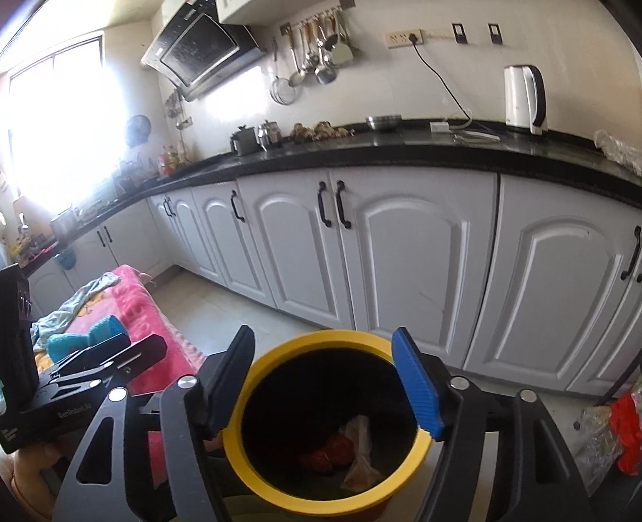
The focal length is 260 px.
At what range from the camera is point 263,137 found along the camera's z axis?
3.451 feet

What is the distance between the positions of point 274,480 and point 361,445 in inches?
8.72

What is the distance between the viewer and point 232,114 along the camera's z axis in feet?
4.67

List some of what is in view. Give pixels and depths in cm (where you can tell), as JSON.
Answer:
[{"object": "power strip", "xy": [405, 38]}, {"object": "black countertop", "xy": [409, 153], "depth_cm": 44.8}, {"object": "white electric kettle", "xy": [524, 97]}, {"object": "crumpled pale wrapper", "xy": [360, 456], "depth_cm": 37.3}]

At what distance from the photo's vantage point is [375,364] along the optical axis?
354 millimetres

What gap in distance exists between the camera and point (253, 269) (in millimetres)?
1088

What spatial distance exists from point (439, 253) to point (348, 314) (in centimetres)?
41.0

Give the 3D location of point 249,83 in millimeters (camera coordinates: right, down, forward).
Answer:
(-430, -1062, 1219)

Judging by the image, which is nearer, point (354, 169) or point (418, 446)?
point (418, 446)

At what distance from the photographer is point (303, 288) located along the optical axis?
929 millimetres

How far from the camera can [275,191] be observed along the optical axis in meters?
0.75

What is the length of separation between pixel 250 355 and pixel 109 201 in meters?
2.42

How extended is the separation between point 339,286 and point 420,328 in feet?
0.93

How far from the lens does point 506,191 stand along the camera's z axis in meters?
0.38

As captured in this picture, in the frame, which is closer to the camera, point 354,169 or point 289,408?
point 289,408

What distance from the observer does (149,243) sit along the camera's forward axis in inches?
63.98

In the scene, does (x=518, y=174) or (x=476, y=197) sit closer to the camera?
(x=518, y=174)

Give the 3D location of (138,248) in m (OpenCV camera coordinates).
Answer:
(-1.356, -0.105, 1.553)
